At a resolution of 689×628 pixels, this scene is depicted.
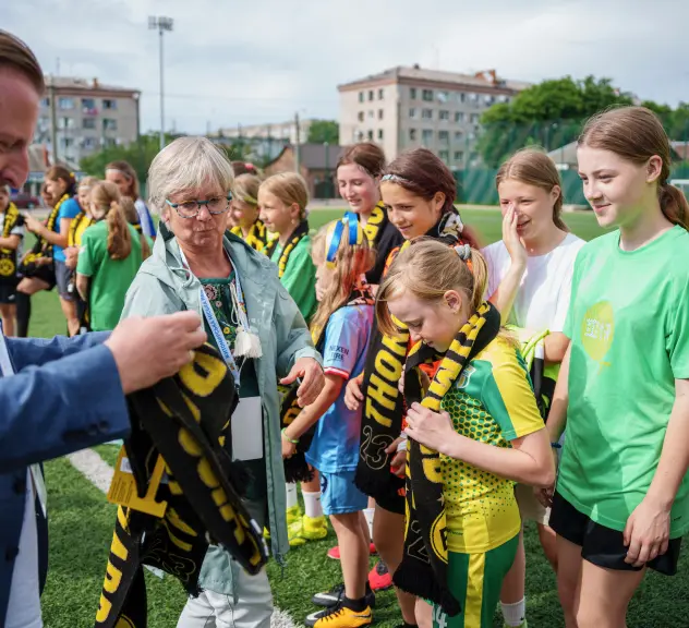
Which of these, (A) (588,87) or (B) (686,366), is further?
(A) (588,87)

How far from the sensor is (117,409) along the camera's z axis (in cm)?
112

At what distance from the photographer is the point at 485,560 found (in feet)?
6.81

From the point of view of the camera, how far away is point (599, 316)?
2143mm

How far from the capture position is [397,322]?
8.63 ft

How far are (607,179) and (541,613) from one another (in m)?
2.10

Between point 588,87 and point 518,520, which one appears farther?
point 588,87

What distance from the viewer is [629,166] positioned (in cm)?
207

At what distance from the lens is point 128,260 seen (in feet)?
19.1

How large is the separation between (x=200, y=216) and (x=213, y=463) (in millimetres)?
1177

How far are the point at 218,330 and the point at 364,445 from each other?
0.90 m

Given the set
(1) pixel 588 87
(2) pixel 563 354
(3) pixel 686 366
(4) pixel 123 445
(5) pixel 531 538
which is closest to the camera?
(4) pixel 123 445

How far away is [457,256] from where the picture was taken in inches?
89.4

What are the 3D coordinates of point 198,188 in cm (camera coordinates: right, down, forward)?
(-50, -43, 230)

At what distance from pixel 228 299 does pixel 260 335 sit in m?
0.18

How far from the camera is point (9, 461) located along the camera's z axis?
106 centimetres

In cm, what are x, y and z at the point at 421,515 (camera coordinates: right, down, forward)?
(24, 62, 206)

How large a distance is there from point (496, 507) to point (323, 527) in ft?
6.85

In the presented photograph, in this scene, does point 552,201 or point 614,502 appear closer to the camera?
point 614,502

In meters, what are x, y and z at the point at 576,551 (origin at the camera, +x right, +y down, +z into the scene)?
(0.78, 0.80, 2.26)

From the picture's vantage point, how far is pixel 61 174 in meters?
8.19

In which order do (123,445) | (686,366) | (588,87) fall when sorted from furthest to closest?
1. (588,87)
2. (686,366)
3. (123,445)

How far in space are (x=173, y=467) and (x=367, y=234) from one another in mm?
2957
